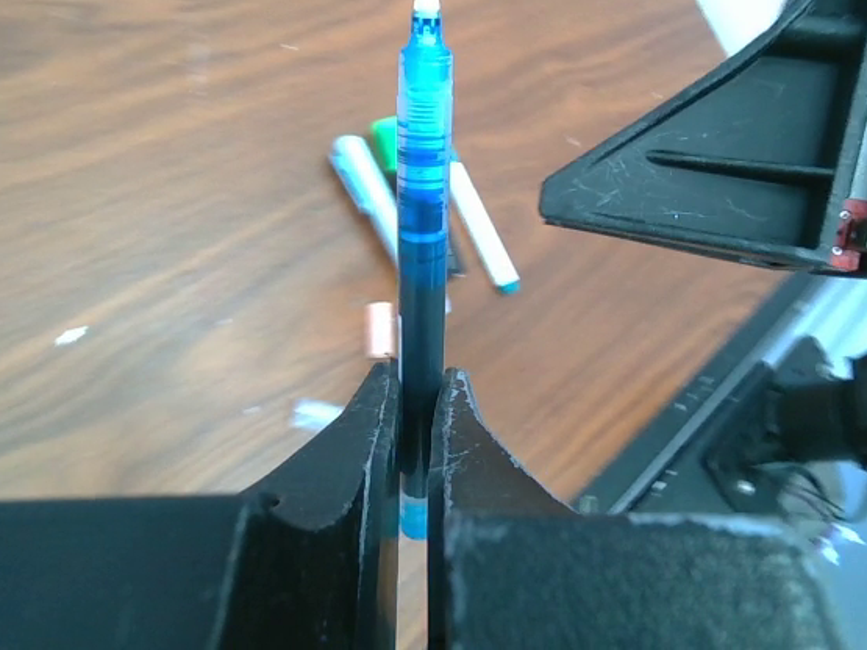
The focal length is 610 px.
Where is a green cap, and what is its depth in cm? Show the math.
Pixel: (380, 142)
Endpoints: (383, 119), (383, 169)
Size in pixels = 169 - 119 = 50 px
Actual size ≈ 3.0 cm
Distance from the camera = focal length × actual size / size in pixels = 610 × 3.0 / 50 = 36.6 cm
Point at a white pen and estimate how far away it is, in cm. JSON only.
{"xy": [499, 266], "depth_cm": 39.8}
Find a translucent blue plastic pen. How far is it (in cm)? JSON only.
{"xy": [422, 91], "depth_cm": 9.8}
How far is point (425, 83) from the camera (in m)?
0.098
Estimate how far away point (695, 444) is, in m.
0.456
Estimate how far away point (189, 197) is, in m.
0.319
